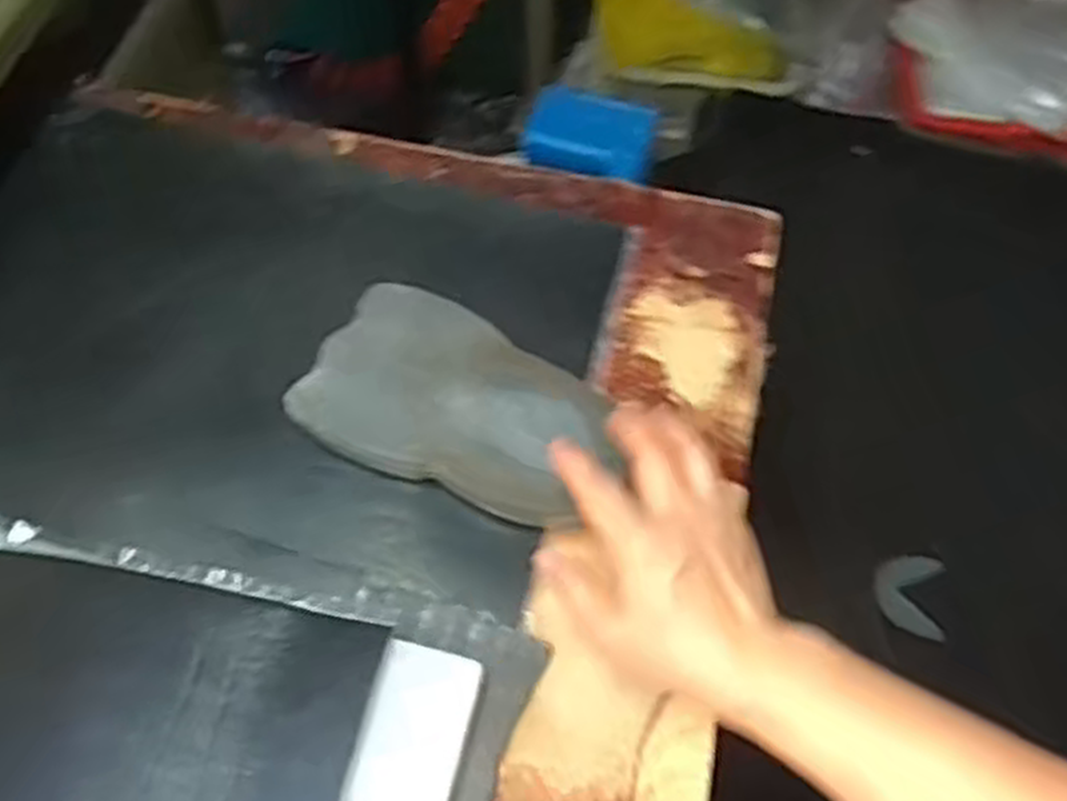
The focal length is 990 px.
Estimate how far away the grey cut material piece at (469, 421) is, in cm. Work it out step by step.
Opposite edges: (313, 358), (573, 520)
True size ≈ 17.6 cm
Size in pixels = √((573 - 313)² + (520 - 358)²) = 306 px
Depth = focal length · true size / size in pixels = 990 · 17.6 / 306 = 56.9 cm
